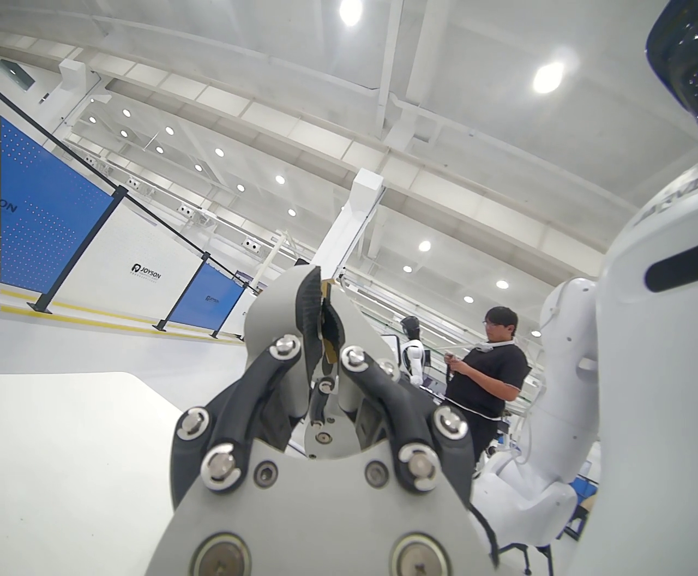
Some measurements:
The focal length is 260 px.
[request] What's the camera depth reading for the surface at x=66, y=492 in m? Digits only.
[reply] 0.27
[request] If you measured from the camera, would the surface at x=218, y=324 or the surface at x=188, y=351 be closer?
[reply] surface at x=188, y=351
[request] Depth reading at the surface at x=168, y=366 in m? Digits only.
[reply] 2.36
[request] What depth does the camera see the surface at x=202, y=391 at in m? Digits only.
[reply] 2.30
[request] Taking depth into account, what's the distance between the surface at x=188, y=351 and the surface at x=66, y=492 in m? Digits only.
[reply] 3.19
